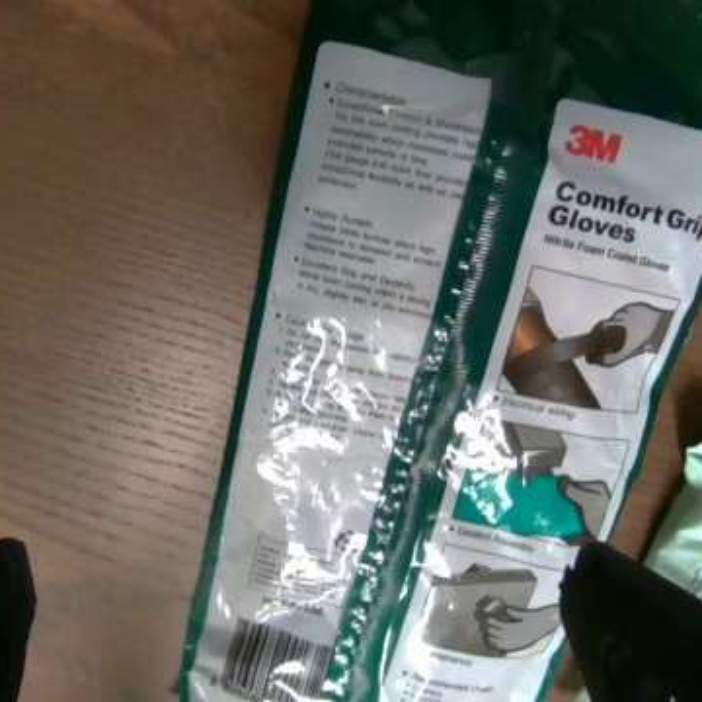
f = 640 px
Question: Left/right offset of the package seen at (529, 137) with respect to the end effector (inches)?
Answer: 2.6 inches to the right

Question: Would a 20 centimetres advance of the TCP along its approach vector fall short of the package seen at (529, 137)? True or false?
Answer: false

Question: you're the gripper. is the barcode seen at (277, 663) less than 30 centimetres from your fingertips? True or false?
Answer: true

